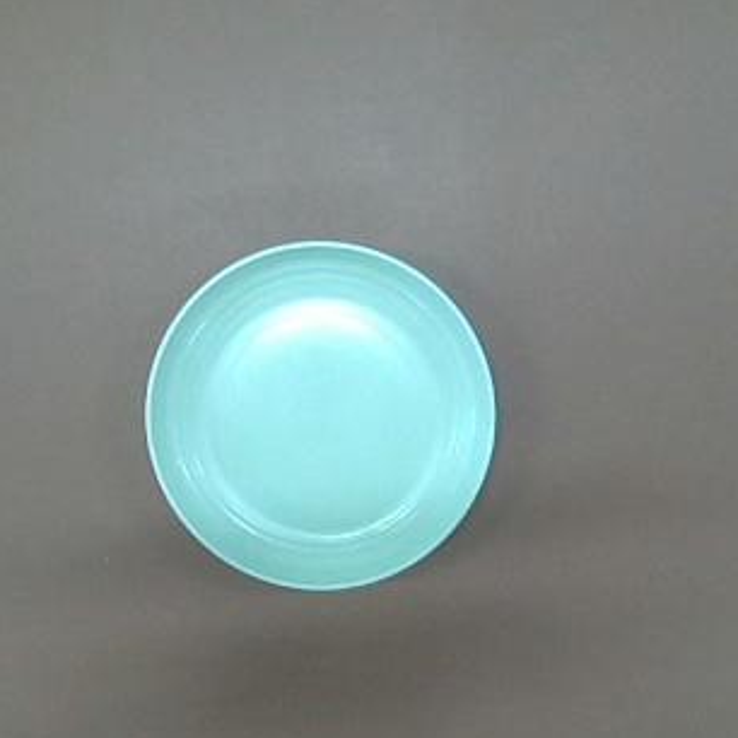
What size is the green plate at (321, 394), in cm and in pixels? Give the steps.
Physical size ≈ 19.7 cm
Edges: (145, 416), (493, 416)
Size in the image = 493 − 145 = 348 px
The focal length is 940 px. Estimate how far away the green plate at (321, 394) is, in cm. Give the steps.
Distance = focal length × physical size / size in the image = 940 × 19.7 / 348 = 53.2 cm
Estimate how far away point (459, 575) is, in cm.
56.9
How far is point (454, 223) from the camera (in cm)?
53.7
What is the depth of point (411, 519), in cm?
55.1
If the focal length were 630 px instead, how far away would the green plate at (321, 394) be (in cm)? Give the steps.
Distance = focal length × physical size / size in the image = 630 × 19.7 / 348 = 35.7 cm
